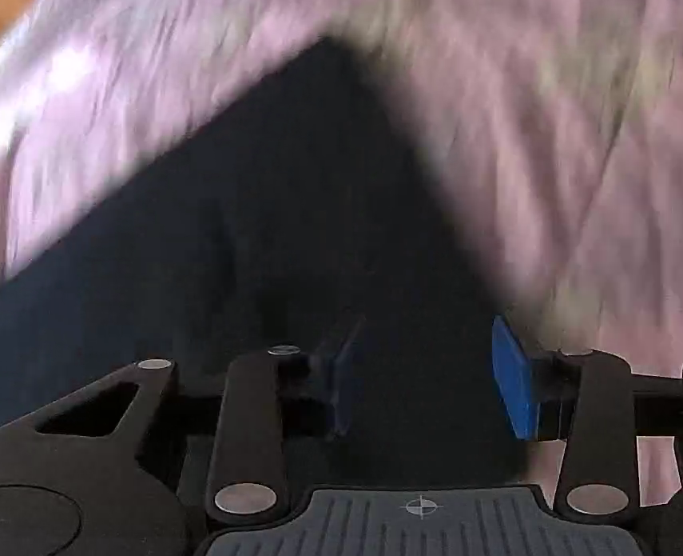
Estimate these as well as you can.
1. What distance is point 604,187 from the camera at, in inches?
About 7.8 in.
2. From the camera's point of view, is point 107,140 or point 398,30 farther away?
I'd go with point 107,140.
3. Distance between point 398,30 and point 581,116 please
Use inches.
I get 4.6 in.
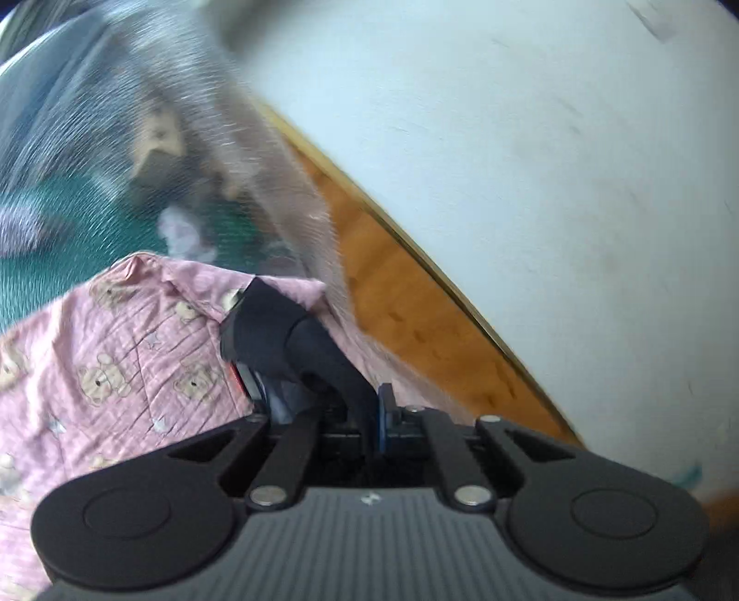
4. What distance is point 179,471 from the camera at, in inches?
About 2.4 in.
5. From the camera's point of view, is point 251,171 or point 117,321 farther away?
I'd go with point 251,171.
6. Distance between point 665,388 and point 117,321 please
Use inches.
I get 47.5 in.
